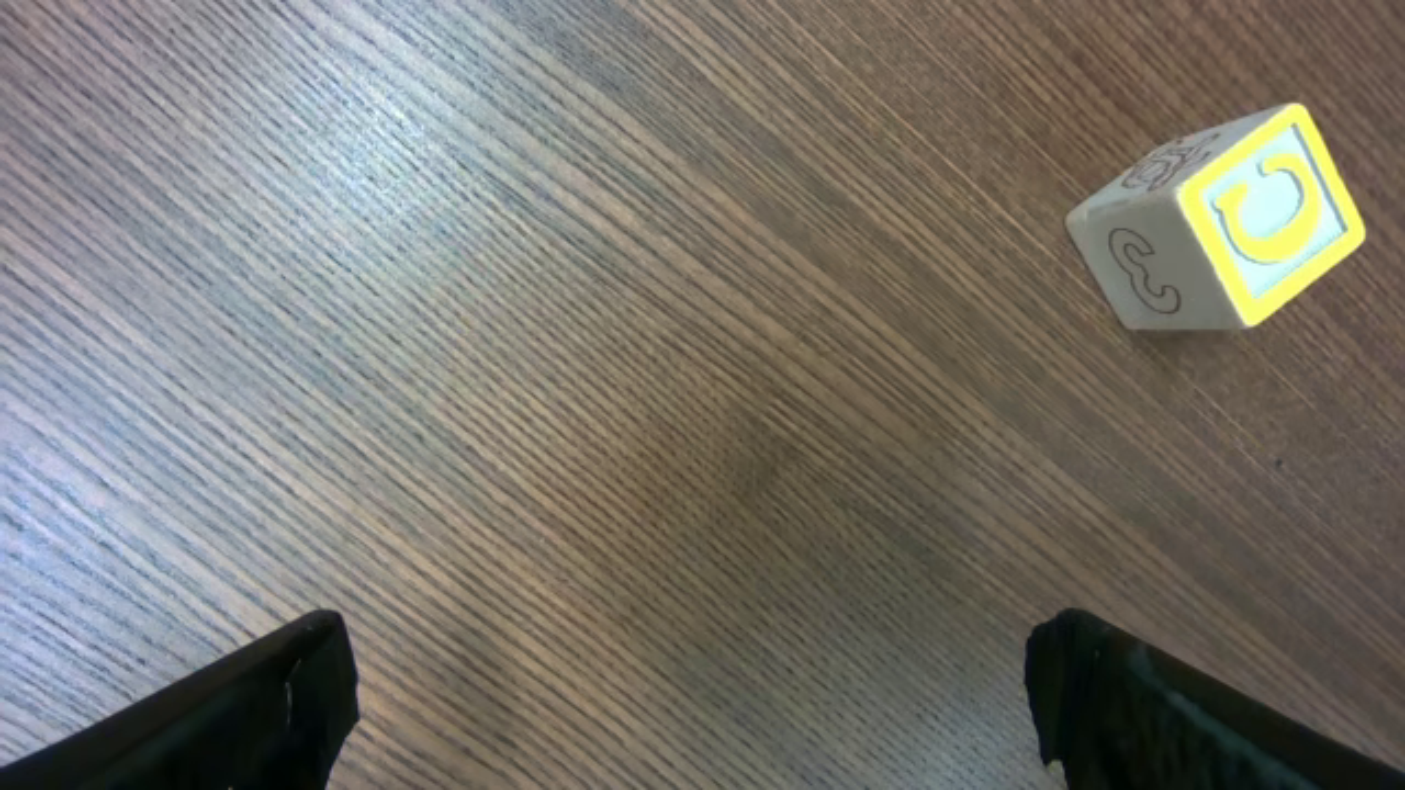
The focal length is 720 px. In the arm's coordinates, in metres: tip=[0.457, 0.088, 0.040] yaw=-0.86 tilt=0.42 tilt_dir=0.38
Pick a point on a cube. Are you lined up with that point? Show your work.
Cube: pixel (1221, 222)
Spot straight below the gripper: (664, 546)
Gap right in the picture: about 0.095 m
Gap up in the picture: about 0.063 m
Picture right, in the arm's axes = (cos(yaw), sin(yaw)) = (cos(-0.86), sin(-0.86)) = (0.652, -0.758)
Picture up, in the arm's axes = (-sin(yaw), cos(yaw)) = (0.758, 0.652)
Move = gap right * picture right + gap up * picture up = 0.095 * (0.652, -0.758) + 0.063 * (0.758, 0.652) = (0.110, -0.031) m
Target = tip + move = (0.457, 0.088) + (0.110, -0.031) = (0.567, 0.057) m
Distance to move = sqrt(0.110^2 + (-0.031)^2) = 0.114 m
Lined up (within 0.02 m)? 0.114 >= 0.02, so no
